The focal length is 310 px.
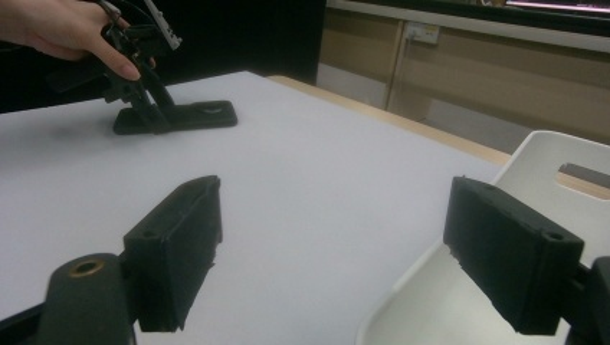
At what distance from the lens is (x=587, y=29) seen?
0.802 meters

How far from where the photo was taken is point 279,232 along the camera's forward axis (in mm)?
276

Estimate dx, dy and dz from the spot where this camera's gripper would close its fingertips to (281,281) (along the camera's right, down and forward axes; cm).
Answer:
(-2.6, 7.1, 11.9)

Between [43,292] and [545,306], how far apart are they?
0.902ft

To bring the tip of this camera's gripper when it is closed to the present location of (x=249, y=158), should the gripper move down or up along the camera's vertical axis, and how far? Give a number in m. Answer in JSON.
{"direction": "up", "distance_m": 0.027}

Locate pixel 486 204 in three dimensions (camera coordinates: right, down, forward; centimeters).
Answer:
(4.8, 0.8, 8.2)

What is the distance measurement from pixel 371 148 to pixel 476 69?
53.56 inches

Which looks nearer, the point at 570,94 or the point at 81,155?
the point at 81,155

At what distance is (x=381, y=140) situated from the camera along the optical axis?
1.461 ft

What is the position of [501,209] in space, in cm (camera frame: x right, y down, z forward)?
(4.9, 0.9, 7.8)

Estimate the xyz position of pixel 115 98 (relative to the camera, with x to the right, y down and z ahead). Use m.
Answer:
(-0.234, -0.094, 0.385)

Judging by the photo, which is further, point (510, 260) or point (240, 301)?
point (240, 301)

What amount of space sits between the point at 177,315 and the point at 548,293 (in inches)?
3.21

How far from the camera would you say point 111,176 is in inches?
12.94

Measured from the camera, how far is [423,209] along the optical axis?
31.6 cm

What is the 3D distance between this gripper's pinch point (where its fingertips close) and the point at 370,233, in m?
0.181

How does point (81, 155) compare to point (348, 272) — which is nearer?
point (348, 272)

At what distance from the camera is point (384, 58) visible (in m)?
1.758

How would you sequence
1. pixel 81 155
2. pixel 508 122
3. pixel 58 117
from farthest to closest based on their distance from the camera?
pixel 508 122
pixel 58 117
pixel 81 155

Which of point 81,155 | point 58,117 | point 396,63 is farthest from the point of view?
point 396,63

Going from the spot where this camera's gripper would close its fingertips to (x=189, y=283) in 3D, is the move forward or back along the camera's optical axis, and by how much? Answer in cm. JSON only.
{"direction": "back", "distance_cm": 3.9}

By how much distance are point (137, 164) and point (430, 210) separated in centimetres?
32.0

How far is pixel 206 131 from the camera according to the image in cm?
42.9

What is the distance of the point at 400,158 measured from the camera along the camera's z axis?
0.402 metres

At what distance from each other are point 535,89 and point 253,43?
129.9 centimetres

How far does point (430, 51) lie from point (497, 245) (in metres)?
1.737

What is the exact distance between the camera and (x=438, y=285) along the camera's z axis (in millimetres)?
180
